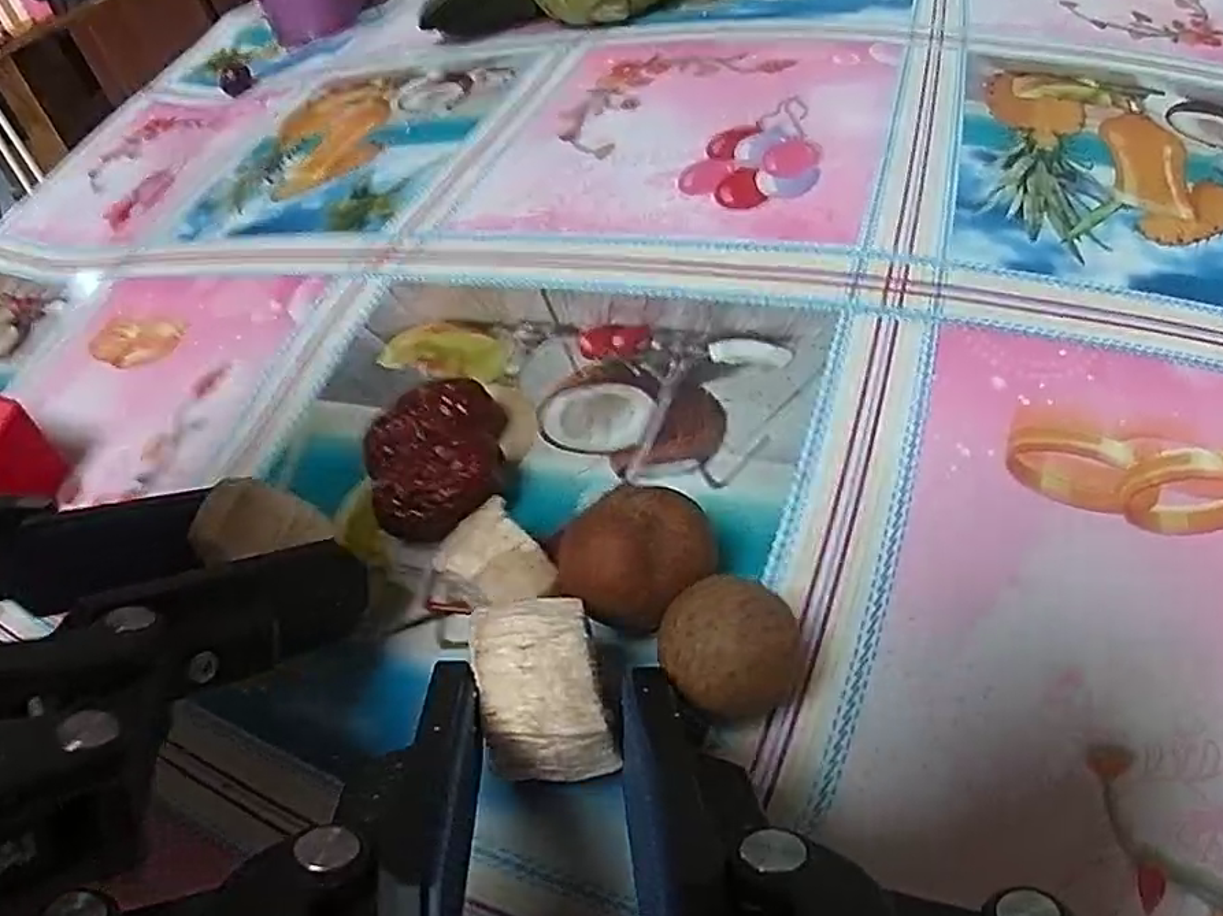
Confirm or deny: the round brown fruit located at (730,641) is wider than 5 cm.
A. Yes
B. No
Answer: B
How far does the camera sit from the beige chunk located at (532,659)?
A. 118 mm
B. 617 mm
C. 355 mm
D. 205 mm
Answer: A
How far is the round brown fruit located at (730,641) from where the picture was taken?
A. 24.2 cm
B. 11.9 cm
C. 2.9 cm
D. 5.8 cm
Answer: B
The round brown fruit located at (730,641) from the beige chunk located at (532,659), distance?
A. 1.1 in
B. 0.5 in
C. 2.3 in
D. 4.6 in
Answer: A
